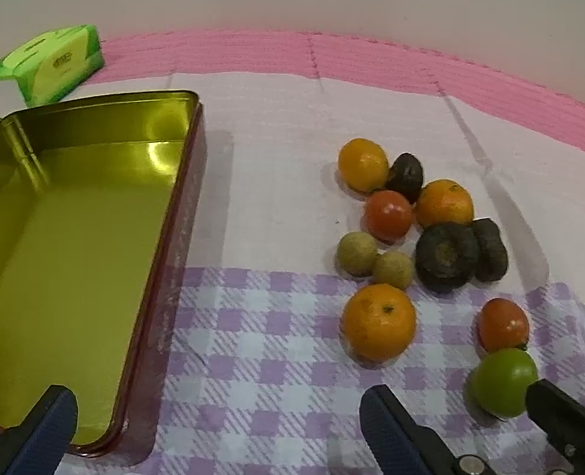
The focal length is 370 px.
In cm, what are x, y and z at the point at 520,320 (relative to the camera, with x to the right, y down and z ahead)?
(13.0, 4.0, 17.4)

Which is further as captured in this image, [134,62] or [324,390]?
[134,62]

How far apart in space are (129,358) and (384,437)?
92mm

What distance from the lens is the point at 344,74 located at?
1.264ft

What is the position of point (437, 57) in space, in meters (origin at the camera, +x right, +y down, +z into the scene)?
(0.218, -0.259, 0.456)

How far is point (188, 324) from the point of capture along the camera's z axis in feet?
0.60

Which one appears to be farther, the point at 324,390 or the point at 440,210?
the point at 440,210

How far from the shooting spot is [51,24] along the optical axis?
40.5 cm

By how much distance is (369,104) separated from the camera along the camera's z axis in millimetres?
344

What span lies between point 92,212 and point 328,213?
16.1cm

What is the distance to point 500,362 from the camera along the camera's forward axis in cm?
15.8

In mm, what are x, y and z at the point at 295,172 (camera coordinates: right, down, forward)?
(3, -48, 268)

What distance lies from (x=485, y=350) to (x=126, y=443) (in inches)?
7.72

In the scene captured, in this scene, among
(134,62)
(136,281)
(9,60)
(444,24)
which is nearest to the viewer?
(136,281)

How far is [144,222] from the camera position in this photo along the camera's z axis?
0.735 ft

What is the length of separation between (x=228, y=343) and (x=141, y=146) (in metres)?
0.18

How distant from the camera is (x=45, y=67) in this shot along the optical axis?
0.961 feet

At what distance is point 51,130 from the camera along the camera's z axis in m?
0.25

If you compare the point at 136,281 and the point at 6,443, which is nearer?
the point at 6,443

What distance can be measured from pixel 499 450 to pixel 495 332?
0.07 m

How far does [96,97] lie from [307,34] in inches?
12.62

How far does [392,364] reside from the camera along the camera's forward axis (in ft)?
0.60

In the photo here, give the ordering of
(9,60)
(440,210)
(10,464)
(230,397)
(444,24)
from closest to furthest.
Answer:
(10,464), (230,397), (440,210), (9,60), (444,24)
